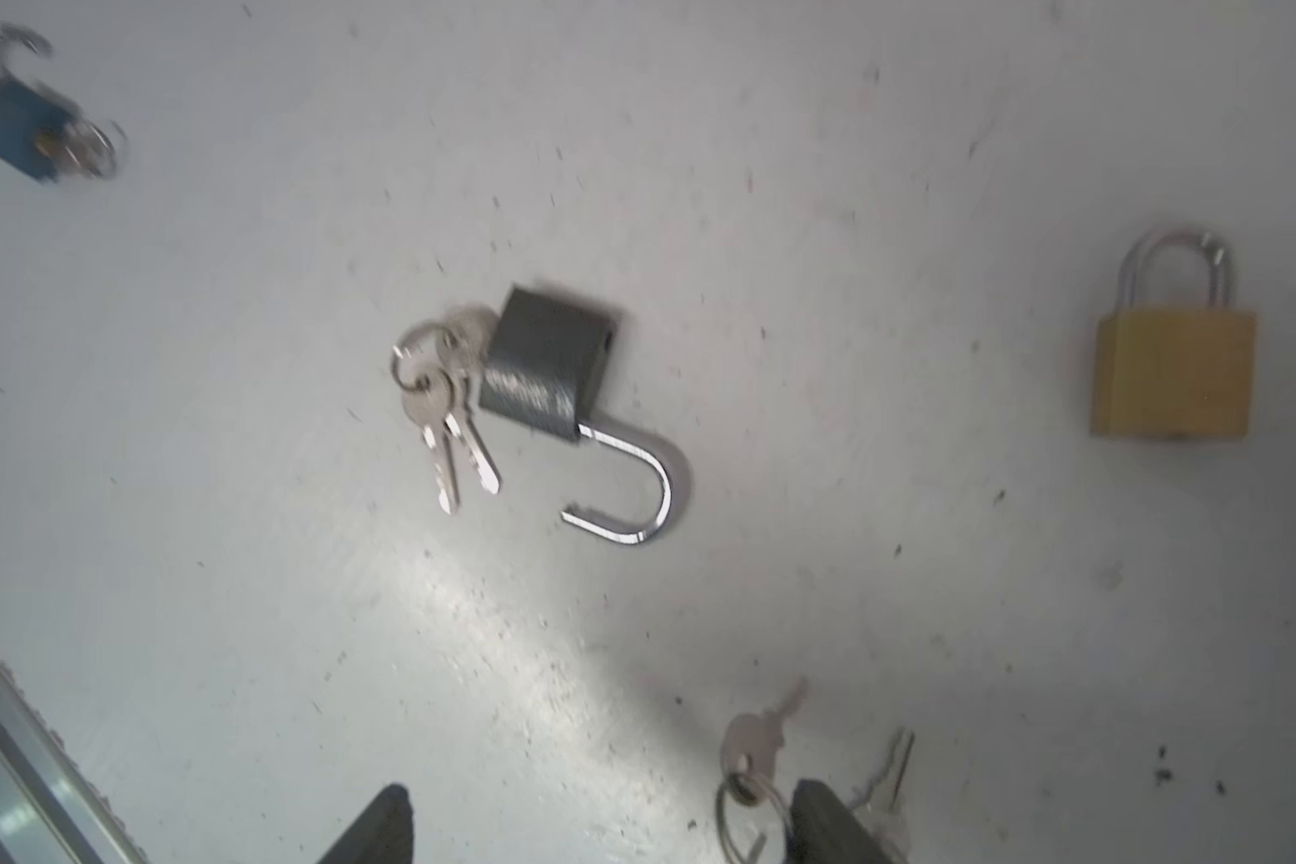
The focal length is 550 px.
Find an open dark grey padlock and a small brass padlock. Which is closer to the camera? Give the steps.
Open dark grey padlock: at (551, 351), depth ≈ 14.0 cm
Small brass padlock: at (1173, 369), depth ≈ 11.0 cm
Comparison: 11.0 < 14.0
Closer to the camera: small brass padlock
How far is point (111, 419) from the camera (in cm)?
19.1
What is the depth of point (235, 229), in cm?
18.0
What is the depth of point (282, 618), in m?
0.173
